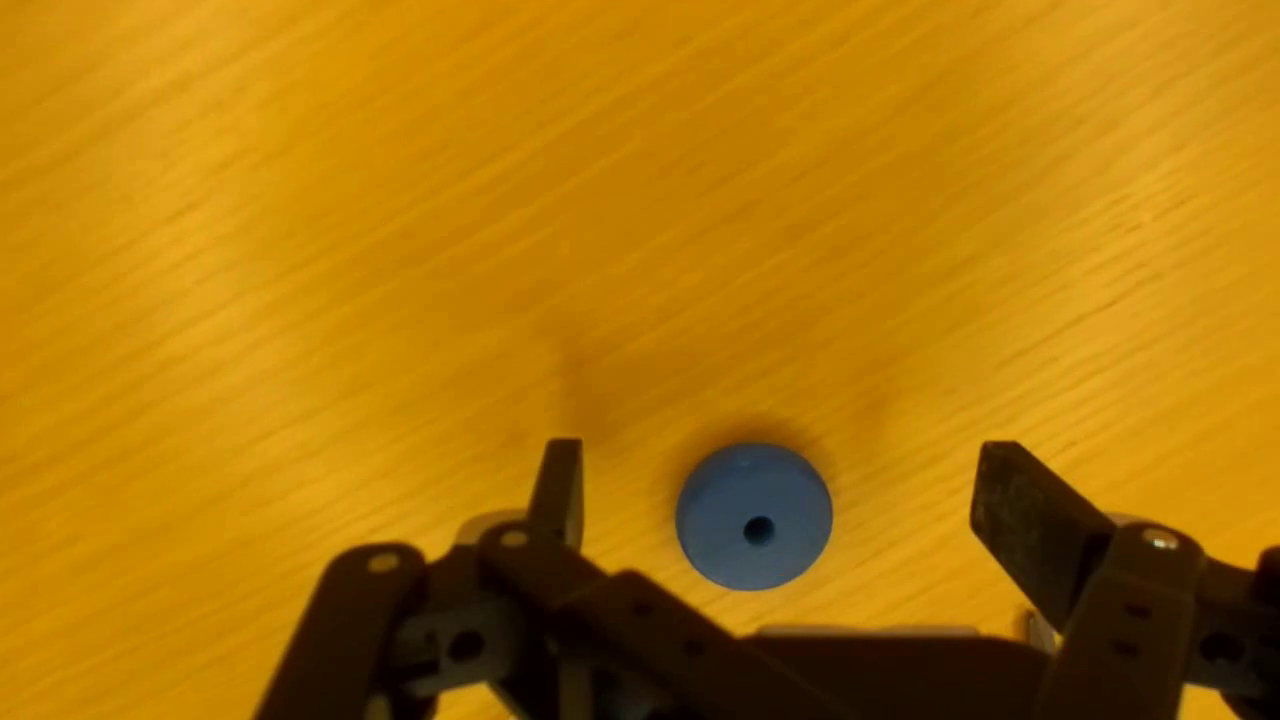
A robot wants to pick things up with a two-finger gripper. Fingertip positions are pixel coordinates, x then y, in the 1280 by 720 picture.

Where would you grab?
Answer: [[639, 554], [865, 462]]

